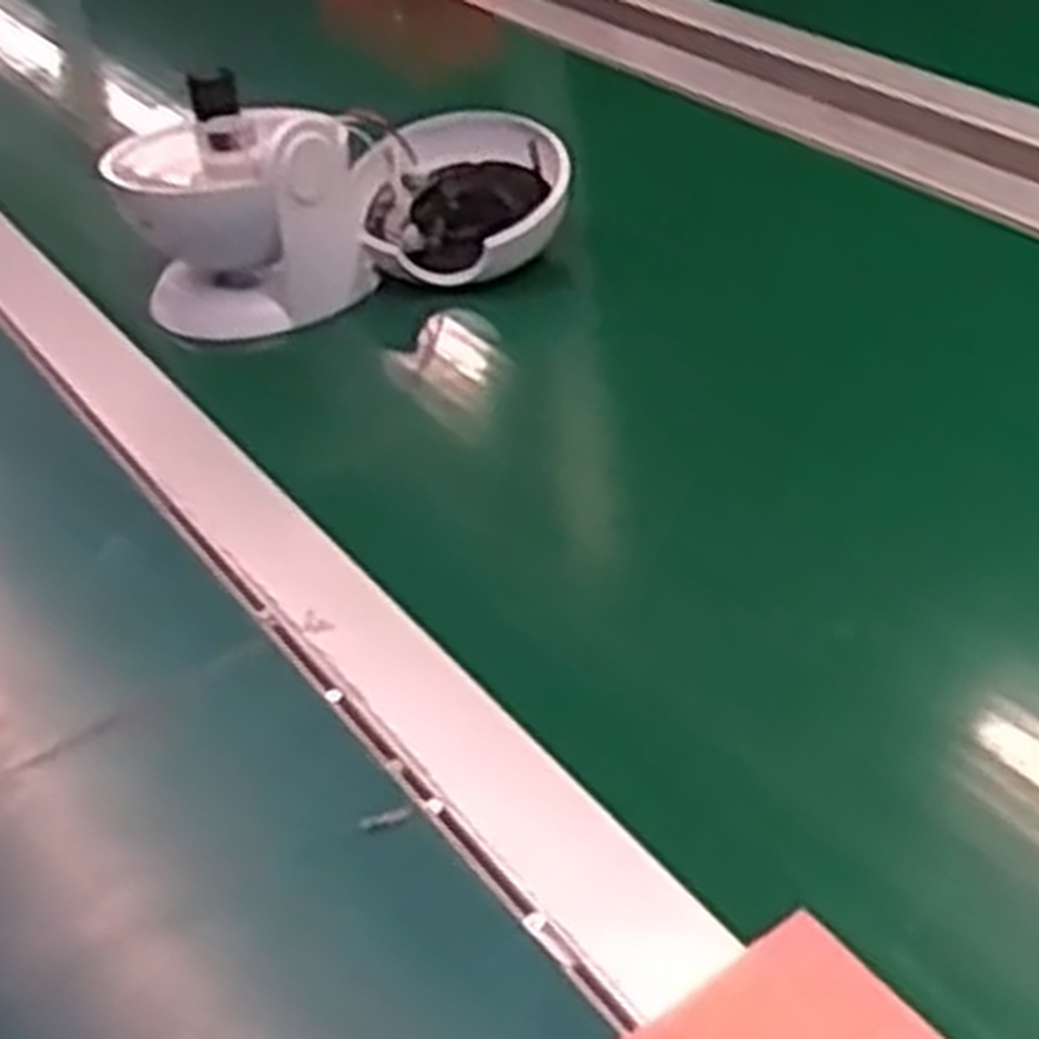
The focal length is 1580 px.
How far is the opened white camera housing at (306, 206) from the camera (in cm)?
79.9
